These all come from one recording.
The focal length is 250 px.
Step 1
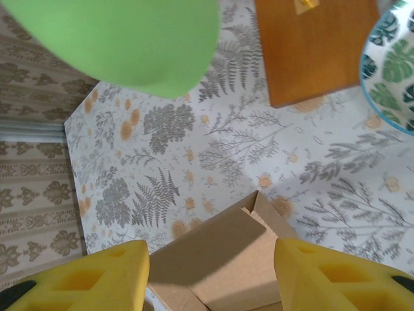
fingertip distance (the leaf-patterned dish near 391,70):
0.236 meters
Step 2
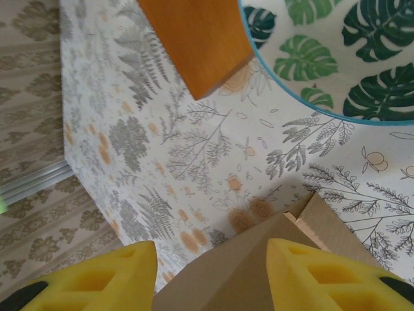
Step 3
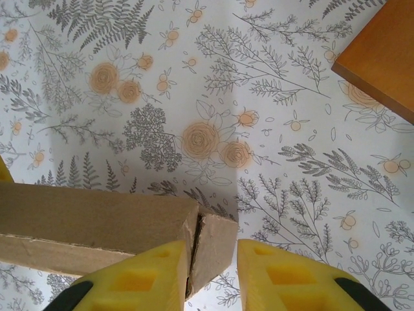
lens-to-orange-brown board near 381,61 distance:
0.218 meters
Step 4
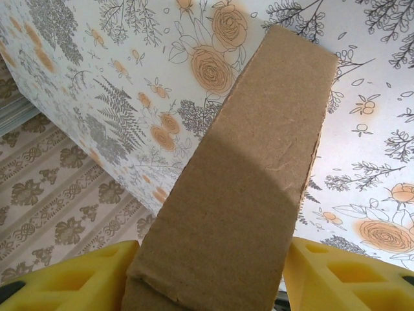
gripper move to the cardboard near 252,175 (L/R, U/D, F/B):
0.014 meters to the right, then 0.029 meters up, then 0.006 meters forward
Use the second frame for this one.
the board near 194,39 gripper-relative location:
0.011 meters to the left, then 0.071 meters up, then 0.148 meters forward
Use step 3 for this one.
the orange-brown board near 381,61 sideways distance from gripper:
0.152 meters to the right
